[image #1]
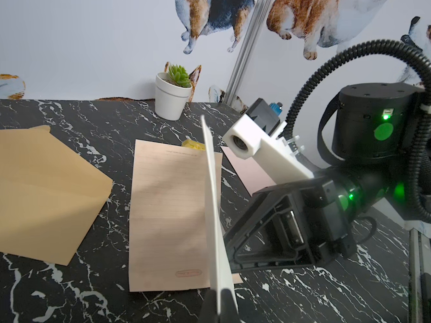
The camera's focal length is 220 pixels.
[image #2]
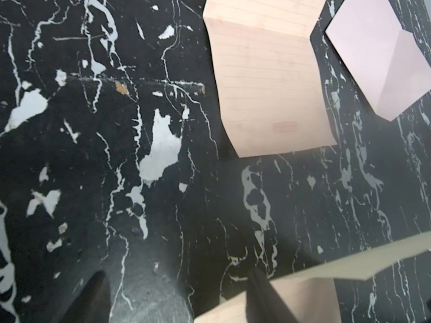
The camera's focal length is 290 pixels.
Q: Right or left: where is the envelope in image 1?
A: Left.
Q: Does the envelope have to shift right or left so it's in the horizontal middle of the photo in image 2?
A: Left.
